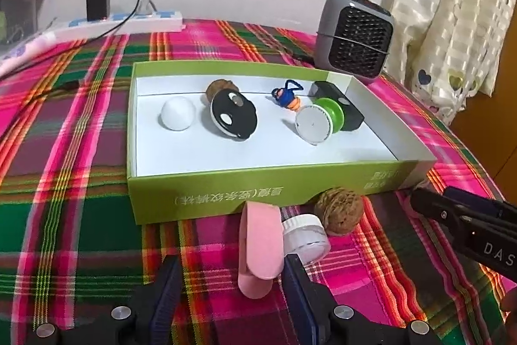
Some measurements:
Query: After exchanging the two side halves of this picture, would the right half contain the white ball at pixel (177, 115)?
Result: yes
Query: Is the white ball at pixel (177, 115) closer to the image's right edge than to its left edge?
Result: no
